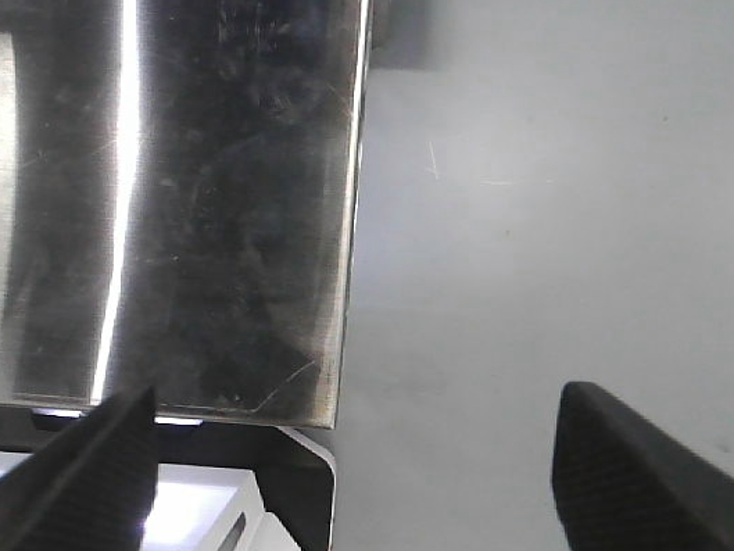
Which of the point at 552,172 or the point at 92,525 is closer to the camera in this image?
the point at 92,525

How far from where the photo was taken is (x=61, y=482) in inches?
3.35

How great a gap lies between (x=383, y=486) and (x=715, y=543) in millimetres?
1069

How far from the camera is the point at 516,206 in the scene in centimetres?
110.8

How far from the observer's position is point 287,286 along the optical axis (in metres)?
0.254

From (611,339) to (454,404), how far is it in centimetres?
27.3

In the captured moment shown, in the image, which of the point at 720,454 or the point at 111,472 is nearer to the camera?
the point at 111,472

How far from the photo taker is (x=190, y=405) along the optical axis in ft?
0.812

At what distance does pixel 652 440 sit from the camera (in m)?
0.097

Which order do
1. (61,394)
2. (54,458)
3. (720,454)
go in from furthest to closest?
(720,454)
(61,394)
(54,458)

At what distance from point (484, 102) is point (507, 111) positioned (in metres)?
0.039

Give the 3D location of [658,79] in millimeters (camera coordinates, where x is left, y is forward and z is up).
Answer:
(-469, 1114, 316)

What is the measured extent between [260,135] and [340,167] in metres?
0.033

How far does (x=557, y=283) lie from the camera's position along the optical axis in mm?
1112

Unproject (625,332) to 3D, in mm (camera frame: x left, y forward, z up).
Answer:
(-414, 1114, -91)

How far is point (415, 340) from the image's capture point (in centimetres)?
110.5

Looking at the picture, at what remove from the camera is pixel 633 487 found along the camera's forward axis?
0.092 m

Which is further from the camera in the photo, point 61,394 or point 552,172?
point 552,172

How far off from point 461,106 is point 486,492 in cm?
62.0

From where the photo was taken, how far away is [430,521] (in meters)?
1.102

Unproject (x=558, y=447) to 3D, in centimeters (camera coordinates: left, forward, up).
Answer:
(-3.4, 12.3, -3.1)

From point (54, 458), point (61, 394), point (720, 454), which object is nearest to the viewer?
point (54, 458)

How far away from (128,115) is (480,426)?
940 millimetres
